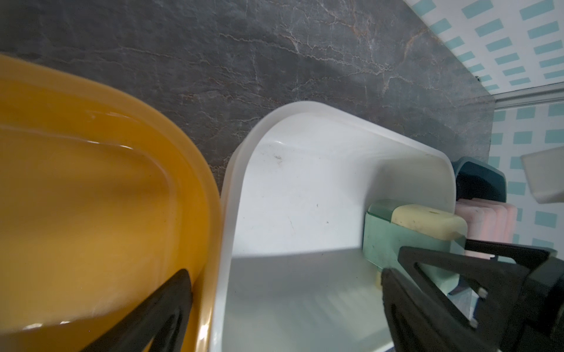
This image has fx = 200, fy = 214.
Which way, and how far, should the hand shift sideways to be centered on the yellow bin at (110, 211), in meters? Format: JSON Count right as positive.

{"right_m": -0.101}

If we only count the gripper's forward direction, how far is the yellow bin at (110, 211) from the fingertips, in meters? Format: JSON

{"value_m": 0.029}

